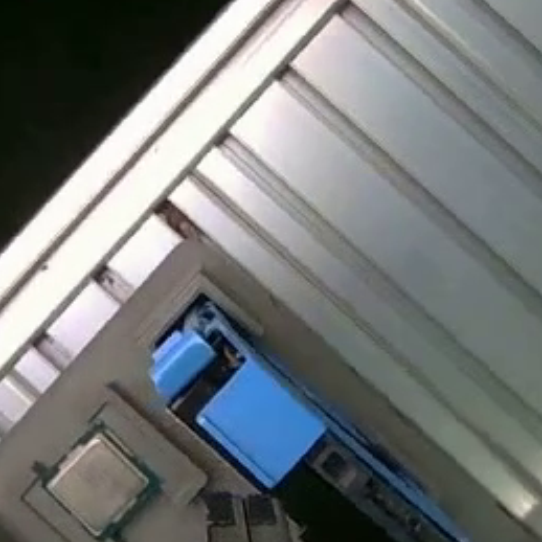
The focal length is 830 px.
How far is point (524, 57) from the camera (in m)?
0.366
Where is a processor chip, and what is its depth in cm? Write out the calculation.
Location: (97, 484)
Endpoints: (69, 453), (128, 512)
Span in pixels = √((128 − 69)² + (512 − 453)²) = 83 px
Physical span ≈ 3.5 cm
Distance from the camera = focal length × physical span ÷ span in pixels = 830 × 3.5 ÷ 83 = 35.0 cm
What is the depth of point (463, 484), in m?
0.357
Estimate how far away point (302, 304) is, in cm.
36.4
